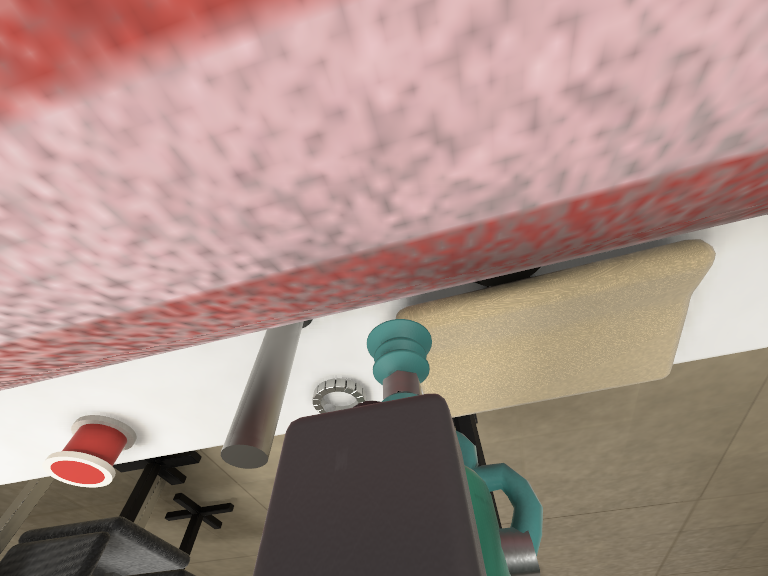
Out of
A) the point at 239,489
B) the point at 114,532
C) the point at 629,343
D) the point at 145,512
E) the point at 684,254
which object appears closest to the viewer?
the point at 684,254

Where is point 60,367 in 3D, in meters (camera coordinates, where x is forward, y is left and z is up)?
(0.122, 0.112, -0.028)

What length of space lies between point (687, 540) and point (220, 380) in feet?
13.970

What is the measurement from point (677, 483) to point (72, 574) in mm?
3320

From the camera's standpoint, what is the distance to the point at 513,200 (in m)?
0.071

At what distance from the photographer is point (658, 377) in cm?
44.7

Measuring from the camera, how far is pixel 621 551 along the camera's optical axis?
3110 millimetres

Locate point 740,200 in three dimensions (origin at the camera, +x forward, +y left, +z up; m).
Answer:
(0.086, -0.087, 0.021)

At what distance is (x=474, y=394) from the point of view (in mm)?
462

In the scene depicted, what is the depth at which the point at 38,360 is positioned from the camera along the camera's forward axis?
0.110 m

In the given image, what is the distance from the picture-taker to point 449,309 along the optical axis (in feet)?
1.203

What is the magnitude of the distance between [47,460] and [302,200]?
0.672 meters

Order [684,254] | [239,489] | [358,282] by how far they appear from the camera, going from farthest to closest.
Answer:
1. [239,489]
2. [684,254]
3. [358,282]

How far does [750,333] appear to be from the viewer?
452mm

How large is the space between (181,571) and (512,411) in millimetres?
1944

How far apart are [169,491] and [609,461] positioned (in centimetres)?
284.7

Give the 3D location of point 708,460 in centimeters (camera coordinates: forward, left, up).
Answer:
(218.7, -202.7, -107.7)

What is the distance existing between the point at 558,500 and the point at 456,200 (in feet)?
10.222

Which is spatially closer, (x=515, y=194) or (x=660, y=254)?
(x=515, y=194)

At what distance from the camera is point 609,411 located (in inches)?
73.53

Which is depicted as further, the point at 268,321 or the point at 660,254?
the point at 660,254

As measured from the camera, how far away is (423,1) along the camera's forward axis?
0.043 meters
